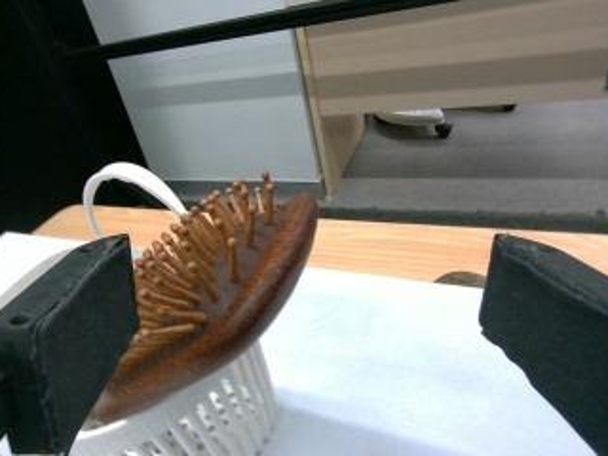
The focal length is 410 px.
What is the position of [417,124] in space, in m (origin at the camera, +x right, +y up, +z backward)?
(0.477, 0.442, -1.804)

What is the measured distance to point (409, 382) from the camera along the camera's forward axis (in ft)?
0.83

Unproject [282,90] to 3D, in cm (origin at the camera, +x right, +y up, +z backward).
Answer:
(-7.5, 45.6, -136.3)

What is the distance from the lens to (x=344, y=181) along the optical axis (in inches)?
65.23

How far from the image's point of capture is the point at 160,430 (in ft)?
0.53

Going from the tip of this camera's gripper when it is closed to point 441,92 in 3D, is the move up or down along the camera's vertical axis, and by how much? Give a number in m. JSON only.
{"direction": "up", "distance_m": 0.411}

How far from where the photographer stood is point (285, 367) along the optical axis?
277mm

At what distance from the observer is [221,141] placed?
1.55 m

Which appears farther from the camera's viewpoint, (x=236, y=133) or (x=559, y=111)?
(x=559, y=111)

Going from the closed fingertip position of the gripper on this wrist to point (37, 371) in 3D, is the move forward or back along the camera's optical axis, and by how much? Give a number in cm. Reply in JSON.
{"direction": "back", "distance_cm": 5.4}

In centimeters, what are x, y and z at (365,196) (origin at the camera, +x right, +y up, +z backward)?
(22.2, 11.5, -154.1)

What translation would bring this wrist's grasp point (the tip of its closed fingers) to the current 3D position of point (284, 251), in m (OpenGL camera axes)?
(-0.006, -0.001, -0.014)

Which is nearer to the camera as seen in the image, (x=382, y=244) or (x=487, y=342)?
(x=487, y=342)

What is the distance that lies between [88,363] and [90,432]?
100mm

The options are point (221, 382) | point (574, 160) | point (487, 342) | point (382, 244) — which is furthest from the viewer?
point (574, 160)

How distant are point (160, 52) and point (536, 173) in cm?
136.3

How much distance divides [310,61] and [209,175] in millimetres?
629

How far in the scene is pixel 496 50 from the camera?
1.14 metres

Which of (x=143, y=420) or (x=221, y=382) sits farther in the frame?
(x=221, y=382)

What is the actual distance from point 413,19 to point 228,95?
633 millimetres

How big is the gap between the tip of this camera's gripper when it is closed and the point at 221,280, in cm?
2.9

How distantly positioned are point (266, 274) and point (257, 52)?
1.33 m

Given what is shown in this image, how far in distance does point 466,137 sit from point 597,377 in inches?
72.00

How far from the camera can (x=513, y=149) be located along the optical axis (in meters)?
1.61

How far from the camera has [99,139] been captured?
1.38 meters

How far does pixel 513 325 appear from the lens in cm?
9.0

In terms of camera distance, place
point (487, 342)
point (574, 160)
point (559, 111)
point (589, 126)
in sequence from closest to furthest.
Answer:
point (487, 342) < point (574, 160) < point (589, 126) < point (559, 111)
